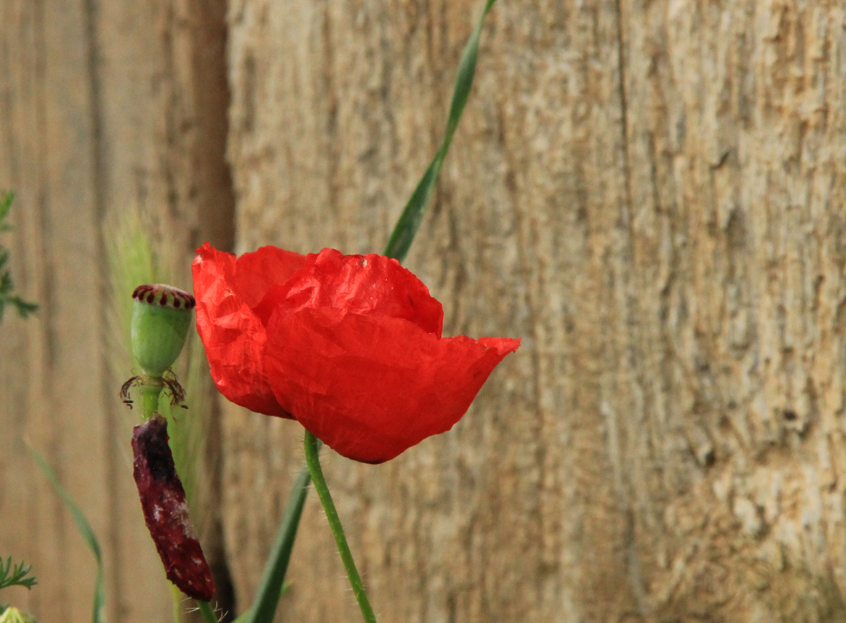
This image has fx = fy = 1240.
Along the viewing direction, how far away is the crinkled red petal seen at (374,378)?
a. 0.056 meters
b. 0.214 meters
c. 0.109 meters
b. 0.214 meters
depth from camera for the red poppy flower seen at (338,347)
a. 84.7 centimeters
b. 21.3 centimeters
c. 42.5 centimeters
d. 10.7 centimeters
b. 21.3 centimeters
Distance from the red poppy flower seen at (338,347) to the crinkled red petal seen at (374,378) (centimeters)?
0.8 centimeters
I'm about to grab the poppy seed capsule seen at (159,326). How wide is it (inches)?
0.4 inches
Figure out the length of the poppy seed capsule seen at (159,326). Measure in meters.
0.017 meters
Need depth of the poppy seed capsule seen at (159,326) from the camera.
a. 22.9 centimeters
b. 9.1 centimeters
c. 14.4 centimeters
a. 22.9 centimeters
